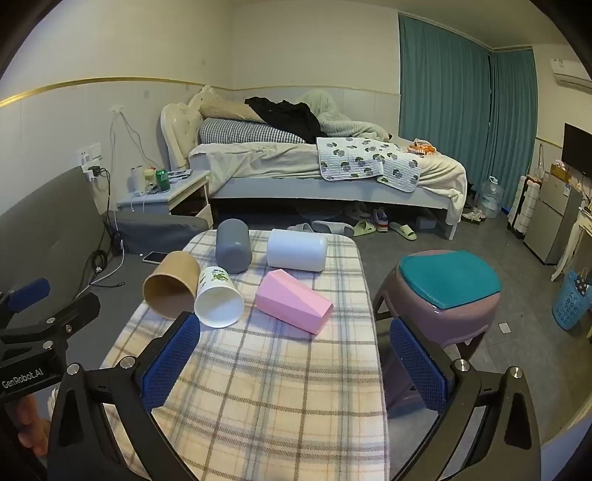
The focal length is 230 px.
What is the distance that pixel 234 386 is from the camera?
23.5 cm

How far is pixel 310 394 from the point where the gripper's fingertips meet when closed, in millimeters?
169

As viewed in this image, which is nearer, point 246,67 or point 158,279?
point 158,279

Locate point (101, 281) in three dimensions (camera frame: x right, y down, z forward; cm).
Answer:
(-76.9, 13.1, 65.6)

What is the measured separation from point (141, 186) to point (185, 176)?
10.79 inches

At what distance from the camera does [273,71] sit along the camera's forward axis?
2.16 metres

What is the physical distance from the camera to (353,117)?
241.2 centimetres

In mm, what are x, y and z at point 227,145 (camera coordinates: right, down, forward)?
(-466, -710, 1415)

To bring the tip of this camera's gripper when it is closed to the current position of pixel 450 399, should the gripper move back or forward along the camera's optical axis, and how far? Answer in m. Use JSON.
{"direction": "back", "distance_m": 0.083}

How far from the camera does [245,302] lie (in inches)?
14.25

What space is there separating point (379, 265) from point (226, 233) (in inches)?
41.57

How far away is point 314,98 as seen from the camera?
5.581 feet

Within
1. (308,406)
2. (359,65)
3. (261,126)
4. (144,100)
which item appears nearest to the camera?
(308,406)

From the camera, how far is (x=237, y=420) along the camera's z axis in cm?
19.7

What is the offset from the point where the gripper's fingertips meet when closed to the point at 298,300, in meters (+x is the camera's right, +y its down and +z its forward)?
(0.002, 0.031, 0.164)

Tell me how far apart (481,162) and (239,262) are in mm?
3776

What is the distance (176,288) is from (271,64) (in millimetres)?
2898

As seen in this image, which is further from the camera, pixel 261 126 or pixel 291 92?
pixel 291 92

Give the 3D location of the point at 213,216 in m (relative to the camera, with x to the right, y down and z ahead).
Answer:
(-0.624, -0.246, 1.650)

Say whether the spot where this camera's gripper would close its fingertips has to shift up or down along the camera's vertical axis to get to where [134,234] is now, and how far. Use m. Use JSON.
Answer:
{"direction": "up", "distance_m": 0.097}

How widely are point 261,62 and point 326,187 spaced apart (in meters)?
2.11

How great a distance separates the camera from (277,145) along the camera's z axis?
53.42 inches

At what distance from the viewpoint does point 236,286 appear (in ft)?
1.29

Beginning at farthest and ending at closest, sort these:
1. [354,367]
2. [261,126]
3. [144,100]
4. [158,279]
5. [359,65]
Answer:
[359,65], [261,126], [144,100], [158,279], [354,367]

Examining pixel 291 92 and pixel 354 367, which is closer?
pixel 354 367

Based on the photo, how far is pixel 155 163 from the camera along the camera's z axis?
4.148ft

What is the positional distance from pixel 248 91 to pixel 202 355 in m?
2.96
